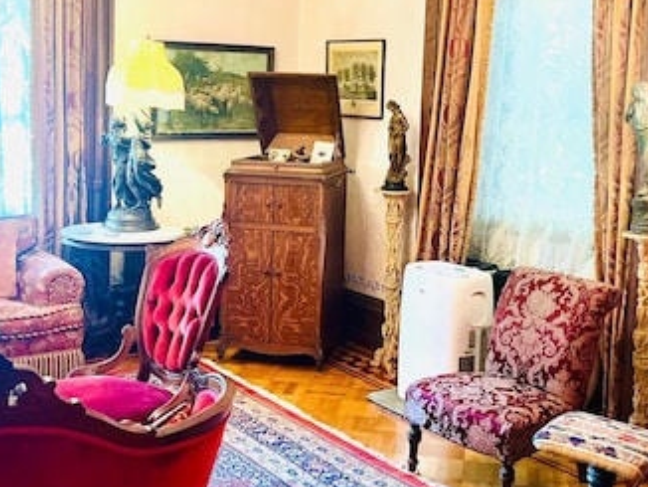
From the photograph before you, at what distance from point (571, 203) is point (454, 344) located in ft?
3.12

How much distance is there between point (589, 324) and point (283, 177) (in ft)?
7.34

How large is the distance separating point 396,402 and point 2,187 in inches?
103

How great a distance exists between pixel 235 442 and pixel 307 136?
2265 millimetres

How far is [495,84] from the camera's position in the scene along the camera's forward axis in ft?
16.5

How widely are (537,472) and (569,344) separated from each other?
71 cm

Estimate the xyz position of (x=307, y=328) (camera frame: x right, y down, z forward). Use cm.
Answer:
(-10, 51, 557)

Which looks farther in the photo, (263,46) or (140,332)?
(263,46)

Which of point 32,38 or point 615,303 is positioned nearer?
point 615,303

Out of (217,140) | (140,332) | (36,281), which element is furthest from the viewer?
(217,140)

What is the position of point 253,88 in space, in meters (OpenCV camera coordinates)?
(-0.46, -1.00, 5.77)

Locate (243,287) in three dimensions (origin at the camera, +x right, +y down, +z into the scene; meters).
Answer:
(-0.50, 0.26, 5.62)

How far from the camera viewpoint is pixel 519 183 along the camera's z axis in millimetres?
4971

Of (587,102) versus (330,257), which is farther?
(330,257)

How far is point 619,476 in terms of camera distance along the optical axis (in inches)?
118

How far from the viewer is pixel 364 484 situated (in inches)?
153

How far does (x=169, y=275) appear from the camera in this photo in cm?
388

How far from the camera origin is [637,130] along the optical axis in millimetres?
3841

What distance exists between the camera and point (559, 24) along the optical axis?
4683 millimetres

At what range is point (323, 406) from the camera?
493 cm

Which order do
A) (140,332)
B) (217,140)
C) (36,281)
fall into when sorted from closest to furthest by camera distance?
(140,332) → (36,281) → (217,140)

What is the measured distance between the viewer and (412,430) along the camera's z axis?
13.4 ft

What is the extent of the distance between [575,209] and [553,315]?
3.01 ft
